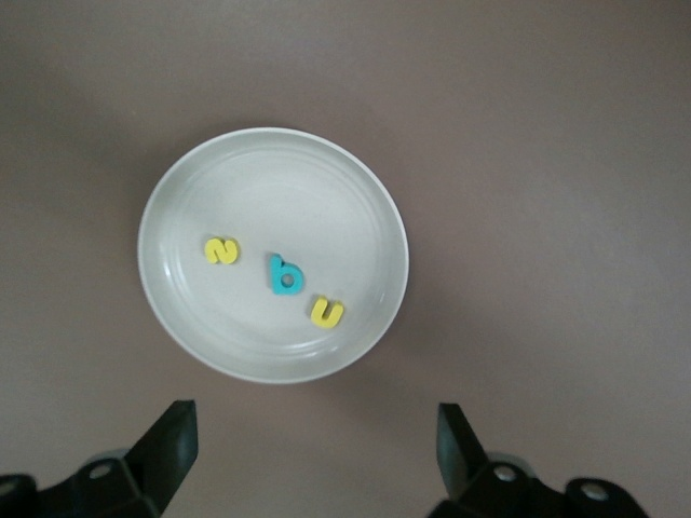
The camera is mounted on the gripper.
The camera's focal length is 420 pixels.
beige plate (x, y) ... (324, 189)
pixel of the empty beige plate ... Not found
